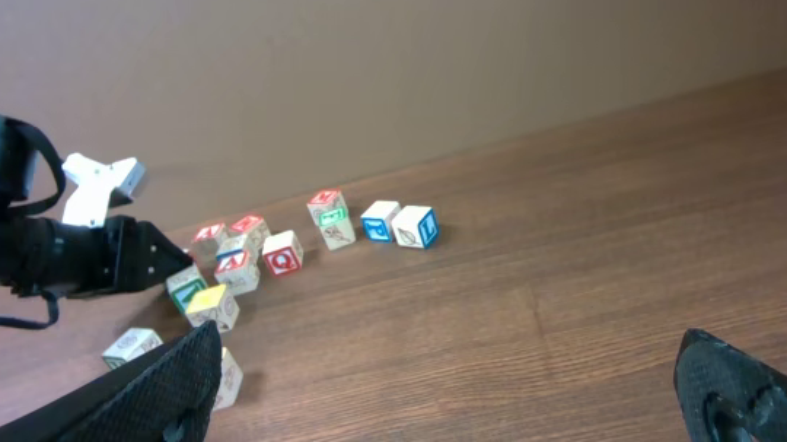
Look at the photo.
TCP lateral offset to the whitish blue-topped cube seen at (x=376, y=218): 74 millimeters to the left
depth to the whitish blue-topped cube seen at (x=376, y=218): 473 millimeters
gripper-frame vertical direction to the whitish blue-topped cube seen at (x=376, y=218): down
